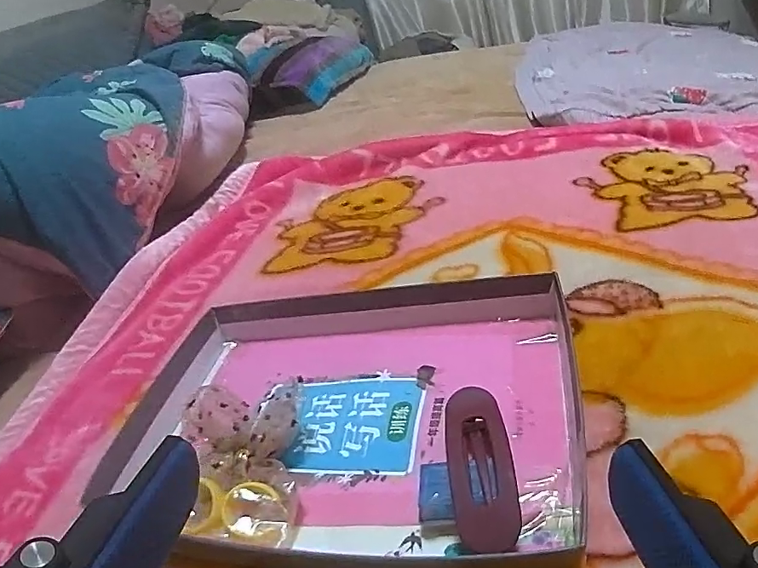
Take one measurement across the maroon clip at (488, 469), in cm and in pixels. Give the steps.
True size ≈ 3.4 cm
Opposite edges: (448, 475), (514, 466)
Size in pixels = sqrt((514 - 448)^2 + (475 - 466)^2) = 67 px
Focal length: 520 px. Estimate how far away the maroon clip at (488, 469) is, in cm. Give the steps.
Distance from the camera = focal length * true size / size in pixels = 520 * 3.4 / 67 = 26.4 cm
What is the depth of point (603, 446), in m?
0.288
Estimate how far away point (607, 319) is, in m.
0.378
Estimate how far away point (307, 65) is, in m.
1.318
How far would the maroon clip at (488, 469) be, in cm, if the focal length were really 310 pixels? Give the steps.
Distance from the camera = focal length * true size / size in pixels = 310 * 3.4 / 67 = 15.7 cm
